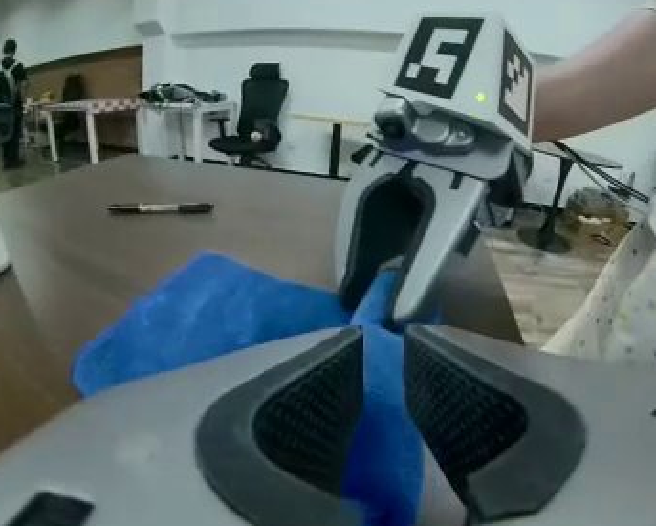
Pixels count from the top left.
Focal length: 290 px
> how far between the spot at <113, 138> and the towel at <218, 305>
Roughly is fine. Don't use digits.
Fourteen feet
> Please tell me the depth of the spot at <358, 56> as seen from the camera. Roughly is fine. Don't use digits.
Seven feet
> Kindly provide the distance between the spot at <358, 56> and the spot at <461, 98>. Roughly is fine. Don't use digits.
Eight feet
> does the towel at <218, 305> exceed 1.6 feet in distance from the camera
True or false?
False
> I'd like to know which is nearer the camera: the spot at <461, 98> or the spot at <280, 119>.
The spot at <461, 98>
> What's the z-distance of the spot at <266, 88> from the camera? Roughly is fine. Don't use digits.
Eight feet
